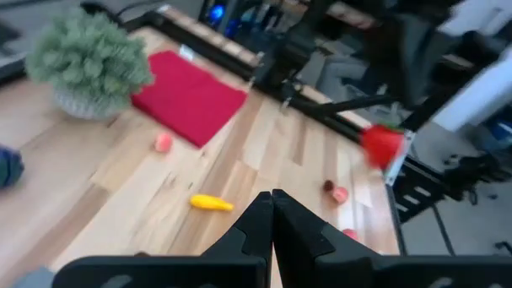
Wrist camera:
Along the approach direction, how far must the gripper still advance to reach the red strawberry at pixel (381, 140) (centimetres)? 14.1
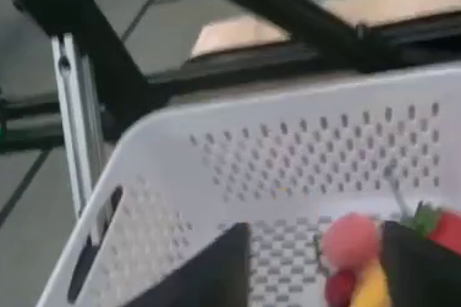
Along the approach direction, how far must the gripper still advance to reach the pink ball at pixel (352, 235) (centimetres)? 8.1
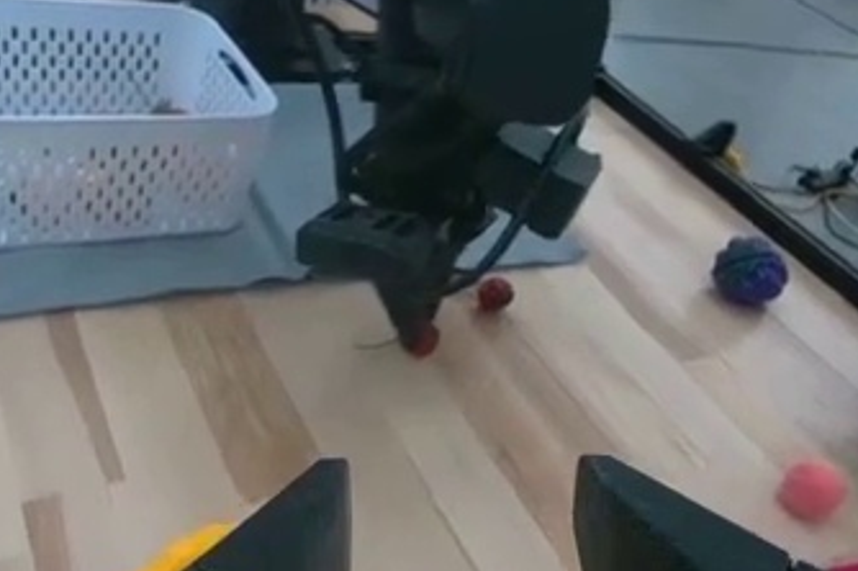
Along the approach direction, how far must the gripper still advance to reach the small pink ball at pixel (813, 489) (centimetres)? 29.7
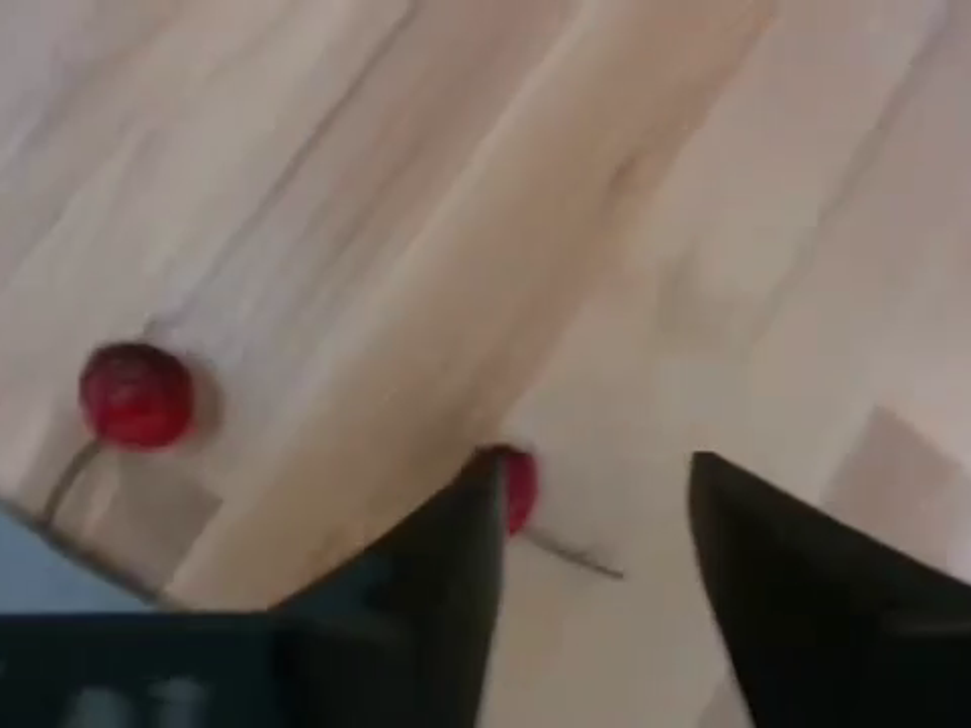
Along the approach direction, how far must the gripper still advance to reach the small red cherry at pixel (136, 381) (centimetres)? 2.7
